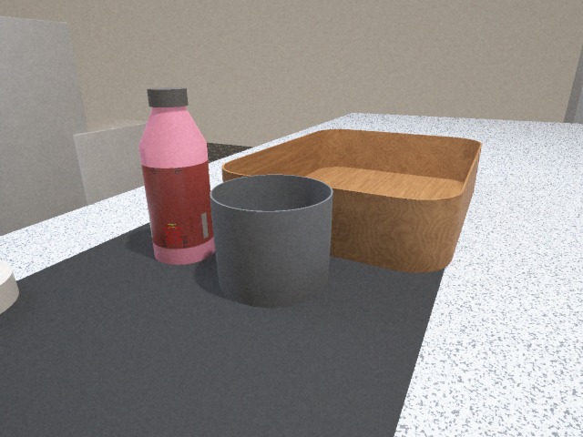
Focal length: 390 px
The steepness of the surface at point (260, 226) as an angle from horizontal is 90 deg.
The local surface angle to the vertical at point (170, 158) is 0 deg.
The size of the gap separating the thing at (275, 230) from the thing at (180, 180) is 0.9 inches.
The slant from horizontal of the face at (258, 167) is 90 deg.
